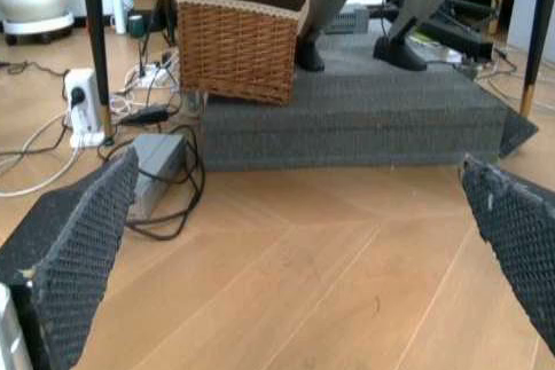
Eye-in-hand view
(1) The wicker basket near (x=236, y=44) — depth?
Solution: Depth: 909 mm.
